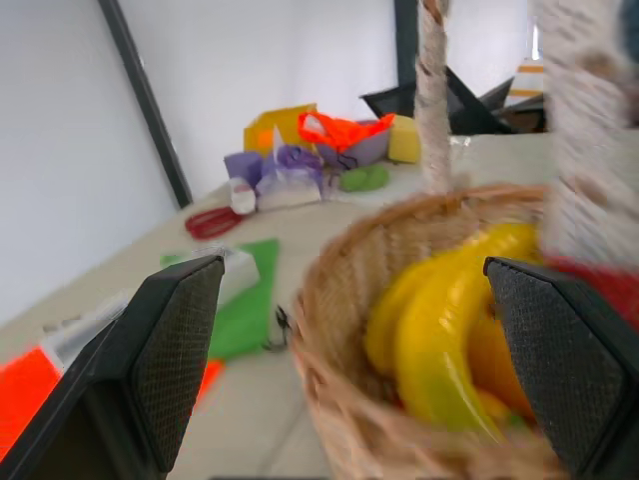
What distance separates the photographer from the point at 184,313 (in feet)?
0.25

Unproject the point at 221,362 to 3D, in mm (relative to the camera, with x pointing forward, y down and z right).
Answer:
(326, 98, -81)

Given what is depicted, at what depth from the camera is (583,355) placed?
0.07 meters

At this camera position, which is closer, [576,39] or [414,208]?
[576,39]

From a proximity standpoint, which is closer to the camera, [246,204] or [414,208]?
[414,208]

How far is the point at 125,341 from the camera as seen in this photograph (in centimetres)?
6.2

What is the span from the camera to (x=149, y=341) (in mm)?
63

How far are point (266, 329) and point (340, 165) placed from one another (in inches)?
14.19

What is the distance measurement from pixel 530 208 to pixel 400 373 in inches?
5.74

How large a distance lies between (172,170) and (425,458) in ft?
2.85

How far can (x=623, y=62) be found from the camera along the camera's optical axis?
0.08 metres

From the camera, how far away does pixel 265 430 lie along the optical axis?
26.1 centimetres

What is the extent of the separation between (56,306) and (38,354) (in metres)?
0.11

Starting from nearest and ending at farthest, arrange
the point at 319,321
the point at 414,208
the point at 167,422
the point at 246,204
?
the point at 167,422
the point at 319,321
the point at 414,208
the point at 246,204

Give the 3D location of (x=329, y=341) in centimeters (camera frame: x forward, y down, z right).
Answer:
(21.5, 5.3, 0.6)

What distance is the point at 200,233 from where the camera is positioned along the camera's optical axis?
556mm

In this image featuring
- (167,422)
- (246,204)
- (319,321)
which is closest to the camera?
(167,422)

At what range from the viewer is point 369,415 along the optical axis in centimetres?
13.9

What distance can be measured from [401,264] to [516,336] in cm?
19.1

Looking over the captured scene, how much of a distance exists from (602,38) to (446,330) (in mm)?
131

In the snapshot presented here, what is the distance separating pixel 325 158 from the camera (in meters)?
0.65

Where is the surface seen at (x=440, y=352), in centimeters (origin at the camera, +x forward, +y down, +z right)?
(17.4, 4.8, 5.4)
